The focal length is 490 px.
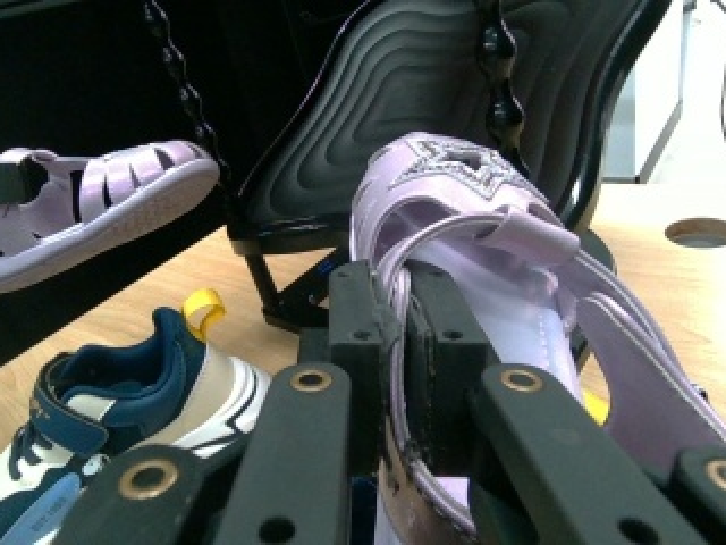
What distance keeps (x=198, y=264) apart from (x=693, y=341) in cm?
50.7

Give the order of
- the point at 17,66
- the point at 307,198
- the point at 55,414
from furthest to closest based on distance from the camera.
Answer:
the point at 17,66, the point at 307,198, the point at 55,414

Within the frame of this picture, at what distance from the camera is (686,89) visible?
221.8cm

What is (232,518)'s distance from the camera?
4.7 centimetres

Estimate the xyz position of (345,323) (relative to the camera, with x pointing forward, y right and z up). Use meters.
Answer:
(0.081, -0.003, -0.008)

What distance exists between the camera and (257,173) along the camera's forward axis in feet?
1.401

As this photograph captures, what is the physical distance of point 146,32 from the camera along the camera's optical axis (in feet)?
3.909

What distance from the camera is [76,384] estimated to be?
0.298 meters

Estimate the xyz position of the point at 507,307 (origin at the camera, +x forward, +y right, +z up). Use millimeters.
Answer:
(128, 37, -9)

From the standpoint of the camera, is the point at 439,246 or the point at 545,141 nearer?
the point at 439,246

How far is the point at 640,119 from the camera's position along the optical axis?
5.343 ft

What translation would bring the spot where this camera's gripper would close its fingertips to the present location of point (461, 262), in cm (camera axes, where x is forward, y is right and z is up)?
(1.4, 2.1, 0.9)

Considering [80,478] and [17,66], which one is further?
[17,66]

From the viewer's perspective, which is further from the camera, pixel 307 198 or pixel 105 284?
pixel 105 284

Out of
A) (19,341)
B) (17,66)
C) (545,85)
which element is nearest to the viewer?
(545,85)

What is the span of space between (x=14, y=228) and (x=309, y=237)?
0.185m

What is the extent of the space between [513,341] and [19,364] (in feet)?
1.846

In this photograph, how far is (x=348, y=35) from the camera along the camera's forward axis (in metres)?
0.476

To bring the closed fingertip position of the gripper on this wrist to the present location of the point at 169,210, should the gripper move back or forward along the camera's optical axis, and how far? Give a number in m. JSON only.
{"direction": "forward", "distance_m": 0.193}

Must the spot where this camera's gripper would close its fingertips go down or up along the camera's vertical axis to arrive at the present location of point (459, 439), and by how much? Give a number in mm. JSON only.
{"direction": "down", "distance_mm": 20}

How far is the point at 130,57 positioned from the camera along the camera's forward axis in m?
1.172

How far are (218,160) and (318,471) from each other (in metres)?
0.363

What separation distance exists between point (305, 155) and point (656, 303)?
0.287 metres

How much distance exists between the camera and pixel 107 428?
272 mm

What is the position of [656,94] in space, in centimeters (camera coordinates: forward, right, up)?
(179.4, 105.0, 63.8)

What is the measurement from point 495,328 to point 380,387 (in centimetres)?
5.6

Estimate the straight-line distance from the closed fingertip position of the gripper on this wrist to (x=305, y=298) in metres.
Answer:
0.343
